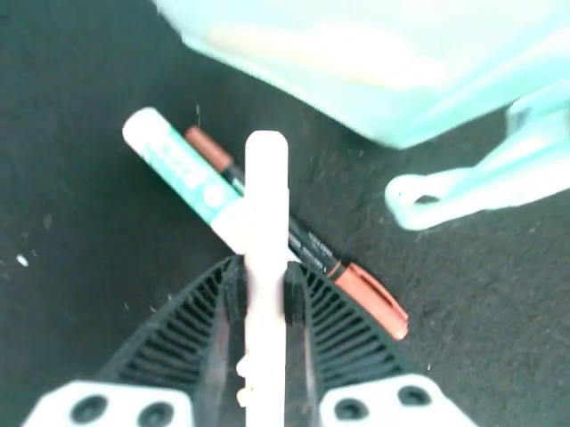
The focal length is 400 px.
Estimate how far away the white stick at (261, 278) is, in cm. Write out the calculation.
Physical span ≈ 1.1 cm
Edges: (248, 278), (282, 278)
Span in the image = 282 − 248 = 34 px
Depth = focal length × physical span ÷ span in the image = 400 × 1.1 ÷ 34 = 12.9 cm
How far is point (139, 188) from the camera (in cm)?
21.8
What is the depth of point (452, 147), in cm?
22.9
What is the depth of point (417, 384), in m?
0.080
